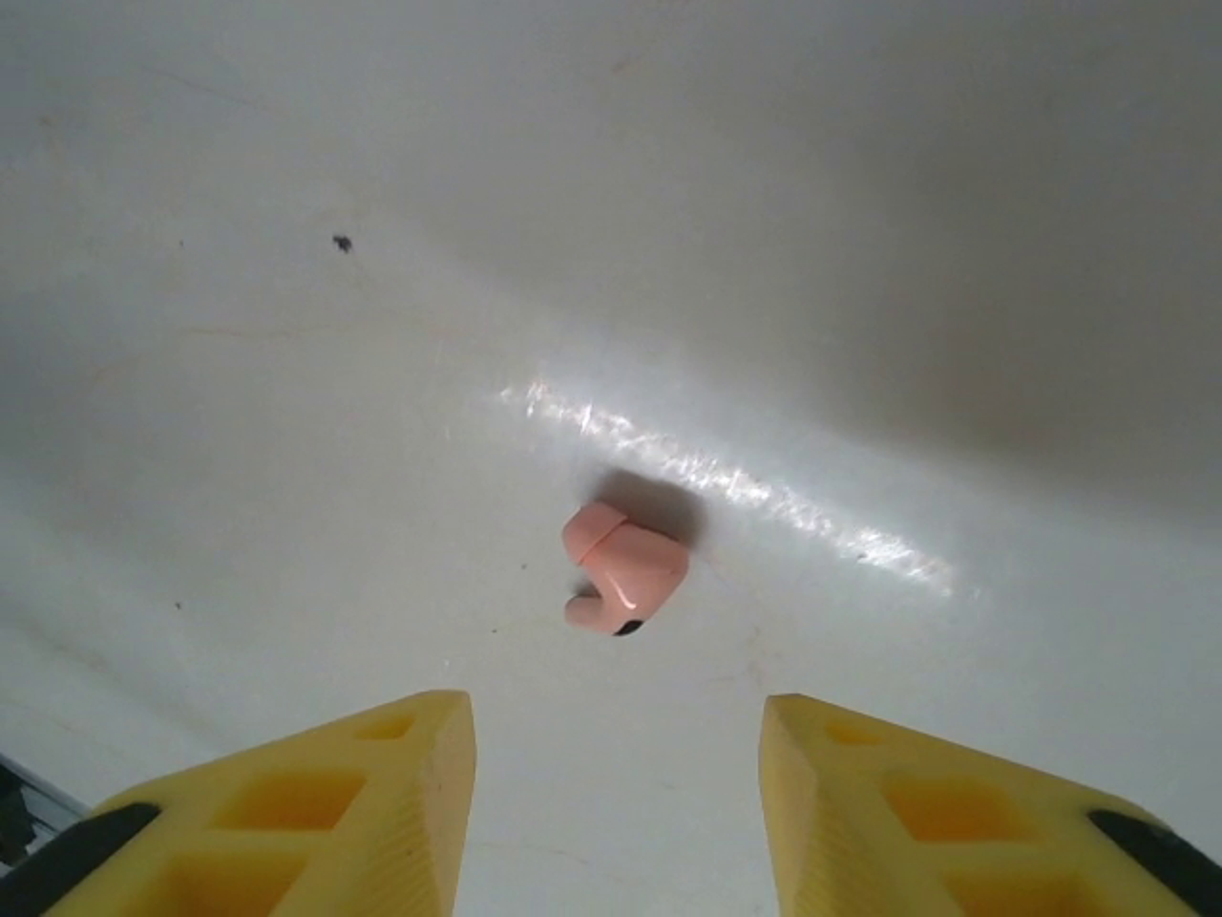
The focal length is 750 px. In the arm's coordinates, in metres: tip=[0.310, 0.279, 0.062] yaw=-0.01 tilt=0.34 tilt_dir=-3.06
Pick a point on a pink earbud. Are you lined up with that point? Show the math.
Pink earbud: at (634, 564)
Spot straight below the gripper: (702, 537)
Gap right in the picture ≈ -0.009 m
Gap up in the picture ≈ 0.000 m
Picture right, in the arm's axes = (cos(yaw), sin(yaw)) = (cos(-0.01), sin(-0.01)) = (1.000, -0.010)
Picture up, in the arm's axes = (-sin(yaw), cos(yaw)) = (0.010, 1.000)
Move = gap right × picture right + gap up × picture up = -0.009 × (1.000, -0.010) + 0.000 × (0.010, 1.000) = (-0.009, 0.000) m
Target = tip + move = (0.310, 0.279) + (-0.009, 0.000) = (0.301, 0.279) m
Distance to move = √((-0.009)² + 0.000²) = 0.009 m
Lined up (within 0.02 m)? 0.009 < 0.02, so yes
